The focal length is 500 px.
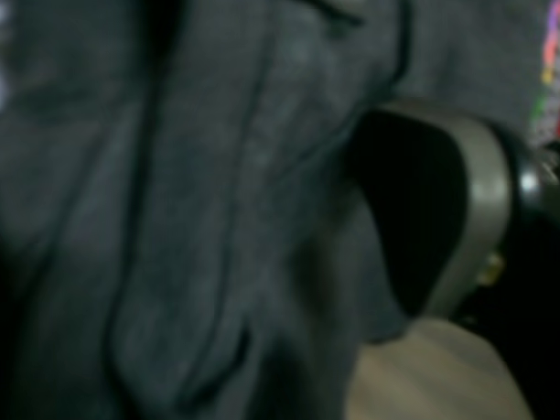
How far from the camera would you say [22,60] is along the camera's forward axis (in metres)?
0.073

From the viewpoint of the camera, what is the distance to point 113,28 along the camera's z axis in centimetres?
7.7

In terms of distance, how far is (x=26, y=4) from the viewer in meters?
0.071

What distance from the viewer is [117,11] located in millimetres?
77

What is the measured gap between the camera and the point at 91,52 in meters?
0.076

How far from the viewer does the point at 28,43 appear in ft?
0.238

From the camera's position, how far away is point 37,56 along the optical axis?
0.073 meters
